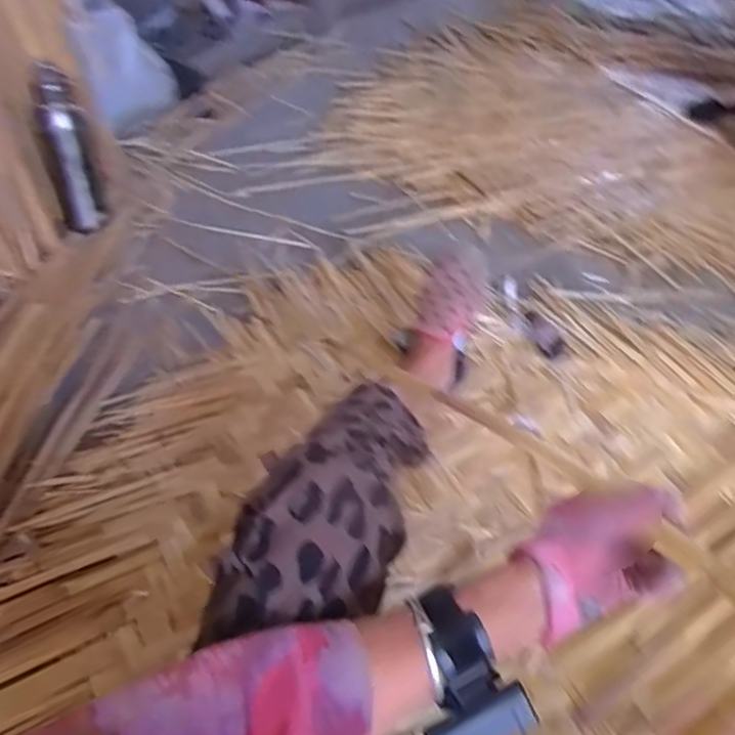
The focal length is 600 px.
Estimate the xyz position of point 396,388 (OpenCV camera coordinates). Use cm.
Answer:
(3.3, 2.4, 68.9)

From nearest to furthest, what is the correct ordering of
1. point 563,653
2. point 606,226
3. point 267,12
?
point 563,653 → point 606,226 → point 267,12

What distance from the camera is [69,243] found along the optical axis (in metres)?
1.02

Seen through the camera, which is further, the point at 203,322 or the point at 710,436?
the point at 203,322

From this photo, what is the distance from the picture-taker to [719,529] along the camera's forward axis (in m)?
0.75

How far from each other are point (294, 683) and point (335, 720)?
0.03 m

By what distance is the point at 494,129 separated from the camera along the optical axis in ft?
4.76

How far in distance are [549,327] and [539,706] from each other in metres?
0.57

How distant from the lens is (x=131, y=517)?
69.8cm

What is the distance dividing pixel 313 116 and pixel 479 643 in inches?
53.39

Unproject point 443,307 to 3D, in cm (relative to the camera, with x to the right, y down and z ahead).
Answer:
(10.3, -8.1, 81.1)

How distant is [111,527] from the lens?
2.246ft

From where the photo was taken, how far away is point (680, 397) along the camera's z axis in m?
0.91

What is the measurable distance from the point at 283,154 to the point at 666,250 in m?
0.84

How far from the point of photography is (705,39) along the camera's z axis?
2.16 m

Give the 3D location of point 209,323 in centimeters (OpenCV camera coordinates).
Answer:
(-26.7, -7.4, 101.7)

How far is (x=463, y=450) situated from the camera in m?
0.81

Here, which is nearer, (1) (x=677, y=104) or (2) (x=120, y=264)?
(2) (x=120, y=264)

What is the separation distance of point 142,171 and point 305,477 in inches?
43.16

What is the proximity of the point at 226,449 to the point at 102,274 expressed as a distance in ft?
1.36

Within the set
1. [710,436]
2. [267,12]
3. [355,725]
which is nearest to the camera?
[355,725]

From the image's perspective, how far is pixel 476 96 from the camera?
1472mm
